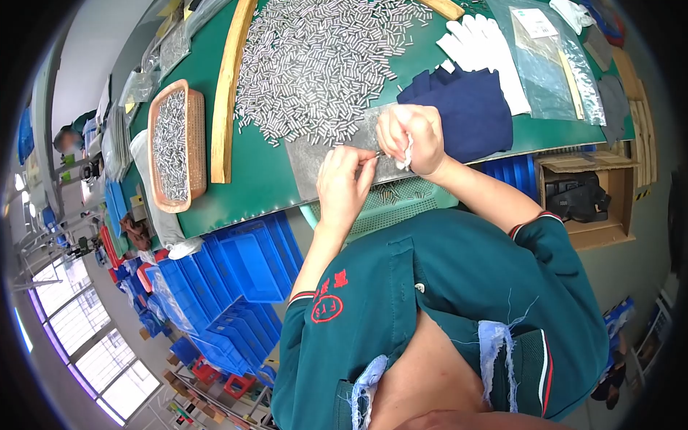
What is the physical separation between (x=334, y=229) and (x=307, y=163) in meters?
0.123

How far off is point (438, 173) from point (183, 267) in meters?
1.126

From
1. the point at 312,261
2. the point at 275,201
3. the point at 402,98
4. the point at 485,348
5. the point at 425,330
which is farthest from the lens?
the point at 275,201

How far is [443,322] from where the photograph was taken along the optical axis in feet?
0.456

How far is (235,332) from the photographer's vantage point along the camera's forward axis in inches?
46.76

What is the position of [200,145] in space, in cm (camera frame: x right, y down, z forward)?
(-30.3, -15.0, 38.5)

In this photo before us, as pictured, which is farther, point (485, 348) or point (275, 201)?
point (275, 201)

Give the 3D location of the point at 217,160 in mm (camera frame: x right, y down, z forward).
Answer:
(-249, -109, 380)

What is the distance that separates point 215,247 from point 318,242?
1039 millimetres

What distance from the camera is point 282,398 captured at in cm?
18.2

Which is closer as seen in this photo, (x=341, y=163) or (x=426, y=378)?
(x=426, y=378)

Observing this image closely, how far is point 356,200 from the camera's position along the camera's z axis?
0.974 feet

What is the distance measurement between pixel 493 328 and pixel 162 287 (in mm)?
1258

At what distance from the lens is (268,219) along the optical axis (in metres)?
1.133

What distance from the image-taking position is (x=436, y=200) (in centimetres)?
42.3

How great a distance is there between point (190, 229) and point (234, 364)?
3.433 feet

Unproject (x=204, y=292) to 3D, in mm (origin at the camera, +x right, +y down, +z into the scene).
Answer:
(-714, 388, 922)

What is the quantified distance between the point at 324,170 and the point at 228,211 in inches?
10.13

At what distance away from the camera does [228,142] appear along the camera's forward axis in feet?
1.240

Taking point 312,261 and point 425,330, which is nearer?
point 425,330

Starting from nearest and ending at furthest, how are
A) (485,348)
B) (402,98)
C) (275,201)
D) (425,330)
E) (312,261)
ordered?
(485,348) < (425,330) < (402,98) < (312,261) < (275,201)

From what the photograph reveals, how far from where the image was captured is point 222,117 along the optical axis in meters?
0.350

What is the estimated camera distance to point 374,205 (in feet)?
1.589
